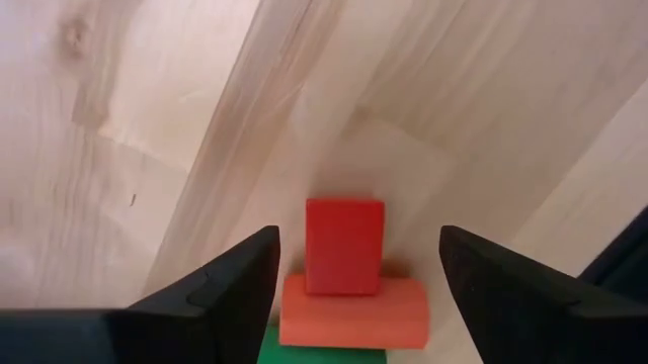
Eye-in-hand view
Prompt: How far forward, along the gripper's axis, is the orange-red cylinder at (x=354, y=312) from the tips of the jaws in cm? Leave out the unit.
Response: 0.6

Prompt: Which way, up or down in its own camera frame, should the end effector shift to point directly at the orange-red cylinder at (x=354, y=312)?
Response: down

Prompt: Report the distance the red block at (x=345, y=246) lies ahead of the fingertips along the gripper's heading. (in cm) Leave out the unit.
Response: 1.0

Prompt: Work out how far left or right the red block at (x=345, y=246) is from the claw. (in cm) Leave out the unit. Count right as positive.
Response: -0.3

